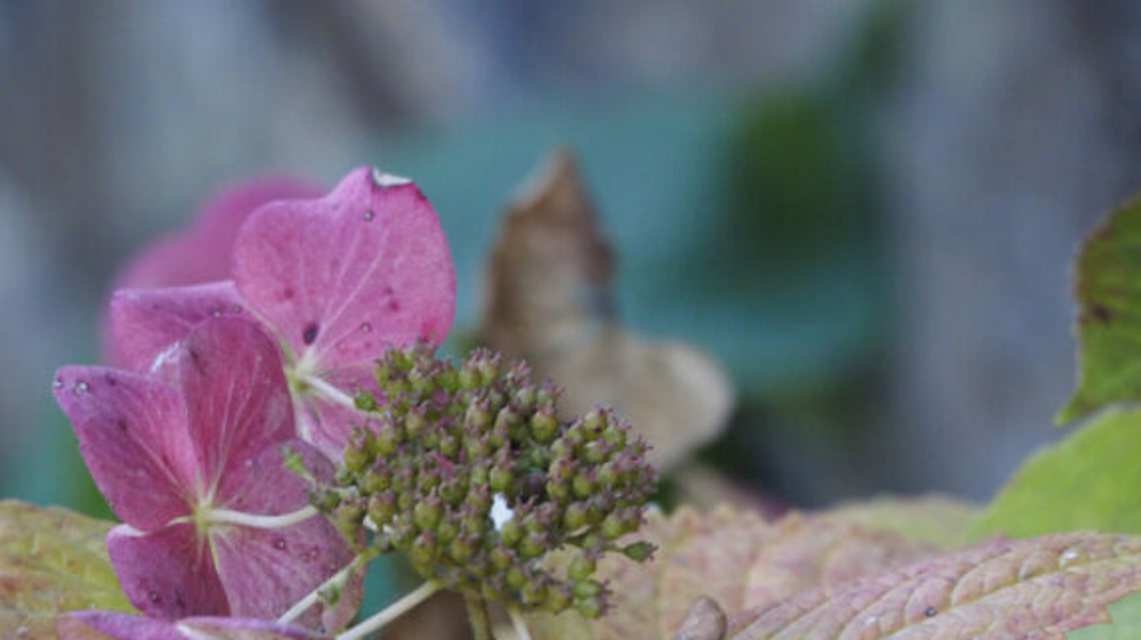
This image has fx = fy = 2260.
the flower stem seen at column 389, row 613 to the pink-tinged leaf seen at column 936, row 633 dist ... 5.4 cm
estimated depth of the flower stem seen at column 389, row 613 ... 21.6 cm
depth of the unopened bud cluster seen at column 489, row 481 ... 22.0 cm
